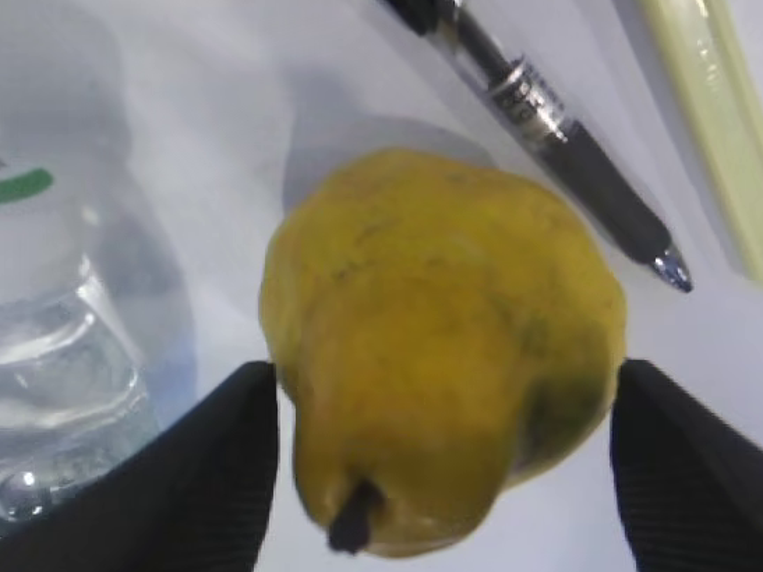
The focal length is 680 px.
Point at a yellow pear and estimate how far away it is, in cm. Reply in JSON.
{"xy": [442, 304], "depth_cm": 10.5}
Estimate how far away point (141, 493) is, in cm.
7.8
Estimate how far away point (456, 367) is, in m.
0.10
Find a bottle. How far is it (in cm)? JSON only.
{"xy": [67, 405], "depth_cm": 13.8}
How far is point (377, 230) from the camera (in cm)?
11.7
